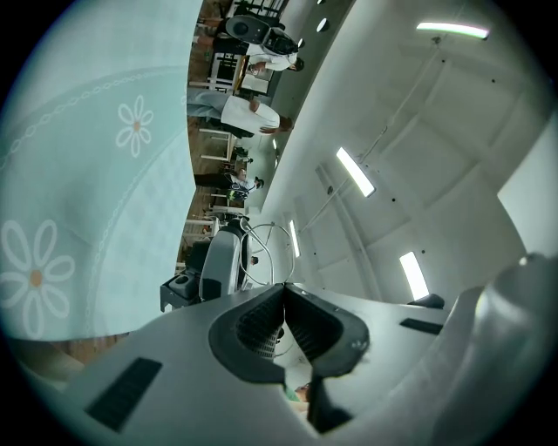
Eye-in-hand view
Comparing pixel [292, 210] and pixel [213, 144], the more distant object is pixel [292, 210].
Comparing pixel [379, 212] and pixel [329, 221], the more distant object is pixel [329, 221].
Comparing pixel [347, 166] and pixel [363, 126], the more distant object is pixel [363, 126].
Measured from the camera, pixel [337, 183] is 339 cm away.
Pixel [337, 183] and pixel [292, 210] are 247 cm apart.
